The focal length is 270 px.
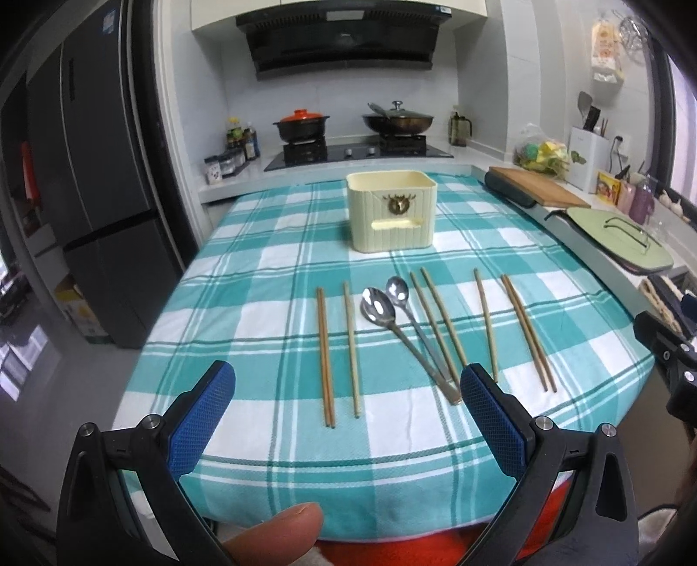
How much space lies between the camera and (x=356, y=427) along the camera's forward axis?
24.7cm

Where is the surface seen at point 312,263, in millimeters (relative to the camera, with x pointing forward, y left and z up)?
(494, 62, 46)

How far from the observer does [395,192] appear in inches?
17.12

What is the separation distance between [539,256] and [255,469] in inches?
24.01

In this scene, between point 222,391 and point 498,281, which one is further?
point 498,281

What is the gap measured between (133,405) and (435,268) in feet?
1.739

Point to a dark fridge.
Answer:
[100, 183]

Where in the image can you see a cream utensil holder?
(392, 216)

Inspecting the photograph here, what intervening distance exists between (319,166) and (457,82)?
103.9cm

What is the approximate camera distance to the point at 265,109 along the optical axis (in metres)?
1.148

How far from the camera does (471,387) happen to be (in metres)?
0.097

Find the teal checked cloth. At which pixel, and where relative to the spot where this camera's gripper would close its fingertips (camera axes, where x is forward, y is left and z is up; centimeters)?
[262, 270], offset (36.1, 15.9, 6.8)

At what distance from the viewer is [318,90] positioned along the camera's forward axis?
3.658ft

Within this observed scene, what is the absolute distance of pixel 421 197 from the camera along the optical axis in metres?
0.443

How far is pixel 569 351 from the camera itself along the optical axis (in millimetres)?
276

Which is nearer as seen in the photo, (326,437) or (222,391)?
(222,391)

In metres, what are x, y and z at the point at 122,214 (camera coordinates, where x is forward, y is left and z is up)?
(0.790, 0.919, 0.302)

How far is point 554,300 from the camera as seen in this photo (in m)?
0.358

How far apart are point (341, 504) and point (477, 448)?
0.461 feet

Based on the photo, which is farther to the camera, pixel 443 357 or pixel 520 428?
pixel 443 357
